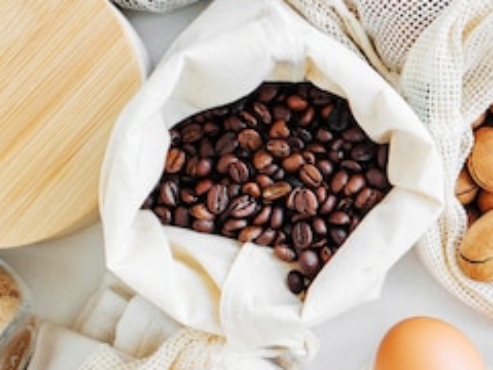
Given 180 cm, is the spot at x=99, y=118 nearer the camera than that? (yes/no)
Yes.
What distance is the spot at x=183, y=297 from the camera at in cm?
76.6 cm.
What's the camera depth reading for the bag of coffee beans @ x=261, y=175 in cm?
77.0 cm.
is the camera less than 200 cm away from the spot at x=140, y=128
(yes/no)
Yes.
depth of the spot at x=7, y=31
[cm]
78.3 cm.
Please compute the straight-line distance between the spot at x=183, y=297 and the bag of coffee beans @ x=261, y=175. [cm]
5.9 cm.
